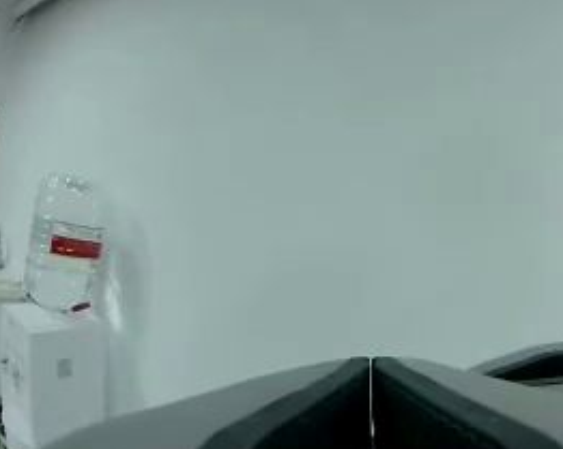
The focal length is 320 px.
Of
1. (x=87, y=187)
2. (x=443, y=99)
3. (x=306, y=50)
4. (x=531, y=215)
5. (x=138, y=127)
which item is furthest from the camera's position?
(x=138, y=127)

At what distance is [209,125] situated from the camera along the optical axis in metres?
1.139

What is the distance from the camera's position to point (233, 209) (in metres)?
1.036

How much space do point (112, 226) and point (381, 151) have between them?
3.562ft

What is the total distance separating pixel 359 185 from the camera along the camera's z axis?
0.848 meters

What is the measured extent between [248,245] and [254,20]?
85.1 cm

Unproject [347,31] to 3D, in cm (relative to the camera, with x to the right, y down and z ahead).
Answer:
(18.8, -63.2, 93.9)

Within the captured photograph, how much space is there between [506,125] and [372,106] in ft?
1.233

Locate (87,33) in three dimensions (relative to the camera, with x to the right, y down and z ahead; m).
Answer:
(-1.286, -1.154, 1.815)

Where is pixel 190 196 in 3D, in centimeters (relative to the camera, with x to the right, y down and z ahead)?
(-31.2, -9.3, 112.8)

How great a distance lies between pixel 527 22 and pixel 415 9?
1.158 feet

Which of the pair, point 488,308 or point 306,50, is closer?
point 488,308

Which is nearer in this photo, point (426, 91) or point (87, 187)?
point (426, 91)

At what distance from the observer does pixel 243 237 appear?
1.001 meters

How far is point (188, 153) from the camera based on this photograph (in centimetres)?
116.6

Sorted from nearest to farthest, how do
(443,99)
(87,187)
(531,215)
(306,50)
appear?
1. (531,215)
2. (443,99)
3. (306,50)
4. (87,187)

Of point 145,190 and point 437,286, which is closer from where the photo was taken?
point 437,286

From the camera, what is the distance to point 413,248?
2.491ft

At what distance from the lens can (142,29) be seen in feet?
4.887

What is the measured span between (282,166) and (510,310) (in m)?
0.738

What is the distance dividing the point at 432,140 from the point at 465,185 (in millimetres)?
151

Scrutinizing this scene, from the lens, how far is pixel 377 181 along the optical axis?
2.712ft

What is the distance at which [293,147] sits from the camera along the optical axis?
96.4 cm
